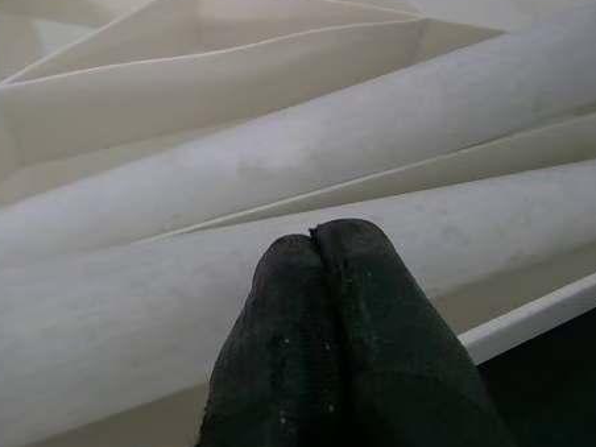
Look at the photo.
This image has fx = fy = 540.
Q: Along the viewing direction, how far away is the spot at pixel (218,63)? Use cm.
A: Approximately 17.8cm.
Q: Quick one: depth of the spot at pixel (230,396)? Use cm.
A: The depth is 6.4cm.
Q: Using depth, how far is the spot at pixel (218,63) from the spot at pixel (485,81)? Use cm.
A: Approximately 8.7cm.
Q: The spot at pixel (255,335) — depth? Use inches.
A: About 2.7in.
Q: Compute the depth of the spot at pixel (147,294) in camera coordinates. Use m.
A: Roughly 0.116m from the viewpoint.
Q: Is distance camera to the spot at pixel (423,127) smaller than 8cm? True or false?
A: False
